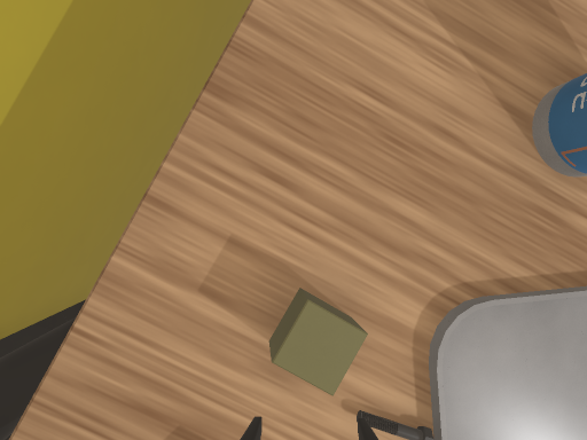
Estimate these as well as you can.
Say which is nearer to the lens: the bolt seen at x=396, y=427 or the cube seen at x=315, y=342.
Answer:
the cube
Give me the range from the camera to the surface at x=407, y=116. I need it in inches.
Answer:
10.3 in
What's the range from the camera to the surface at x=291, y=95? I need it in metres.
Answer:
0.254 m
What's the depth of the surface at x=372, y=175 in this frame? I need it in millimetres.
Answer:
259 mm
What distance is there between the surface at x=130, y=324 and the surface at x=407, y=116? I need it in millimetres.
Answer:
225 mm
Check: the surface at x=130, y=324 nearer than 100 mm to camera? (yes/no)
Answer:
no
